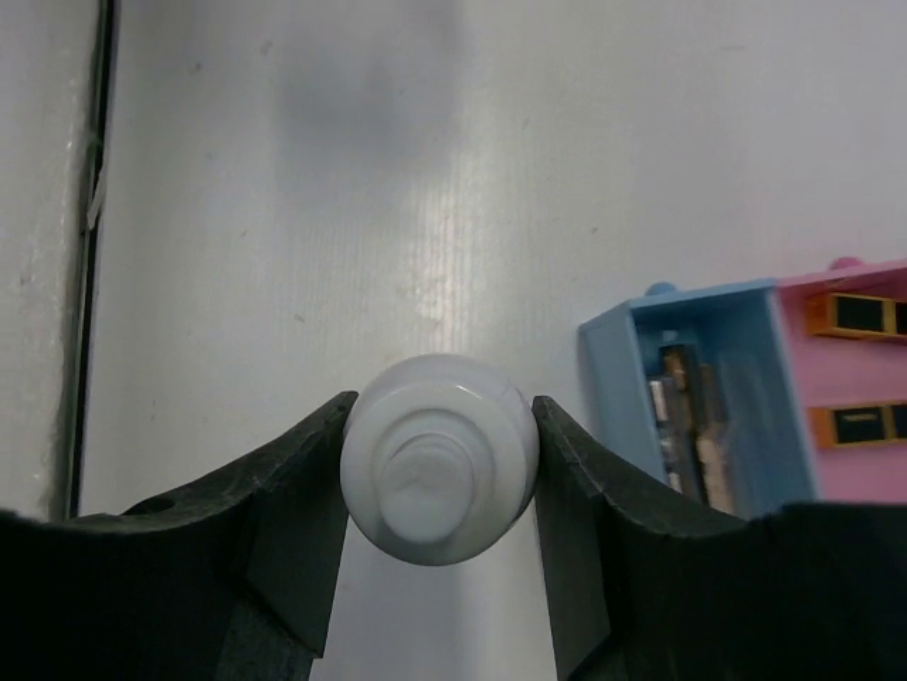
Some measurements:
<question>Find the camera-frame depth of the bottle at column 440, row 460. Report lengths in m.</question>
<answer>0.105</answer>
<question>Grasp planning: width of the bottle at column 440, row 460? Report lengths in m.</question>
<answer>0.041</answer>
